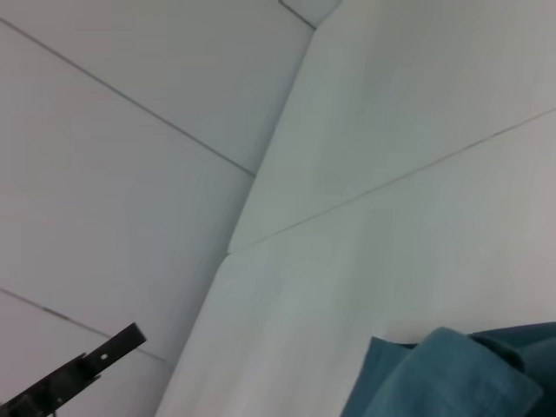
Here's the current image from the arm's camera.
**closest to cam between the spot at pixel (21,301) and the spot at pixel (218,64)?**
spot at pixel (21,301)

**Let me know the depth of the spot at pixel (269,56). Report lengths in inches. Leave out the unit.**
45.1

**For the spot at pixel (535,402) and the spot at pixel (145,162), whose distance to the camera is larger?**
spot at pixel (145,162)

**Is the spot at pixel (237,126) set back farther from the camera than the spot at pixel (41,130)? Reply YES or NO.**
YES

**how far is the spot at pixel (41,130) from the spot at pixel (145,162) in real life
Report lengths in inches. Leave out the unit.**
7.1

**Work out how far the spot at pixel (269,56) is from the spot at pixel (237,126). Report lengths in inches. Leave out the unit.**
7.2

